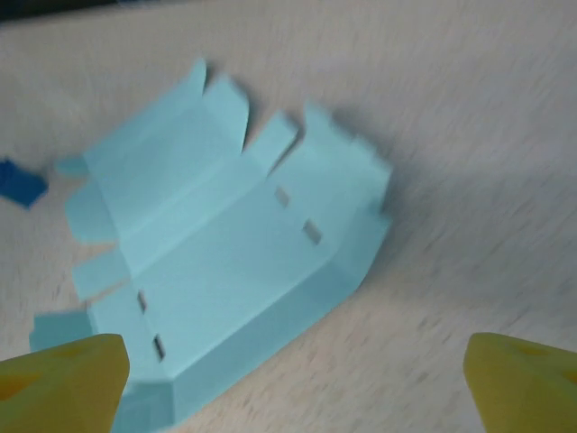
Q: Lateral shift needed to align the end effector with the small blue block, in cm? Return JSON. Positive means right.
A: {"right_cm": -28.5}
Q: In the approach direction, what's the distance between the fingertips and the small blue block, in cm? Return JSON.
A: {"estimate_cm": 27.7}
